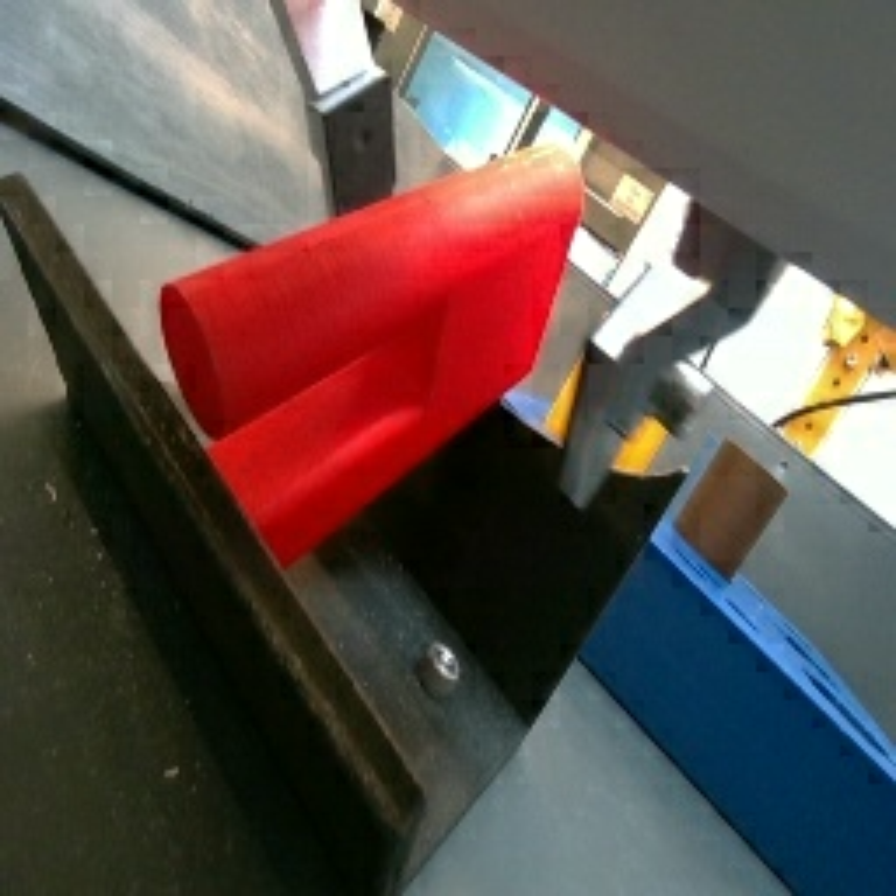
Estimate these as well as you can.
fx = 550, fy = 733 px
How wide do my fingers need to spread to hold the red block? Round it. around 2 inches
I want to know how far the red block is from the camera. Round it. around 4 inches
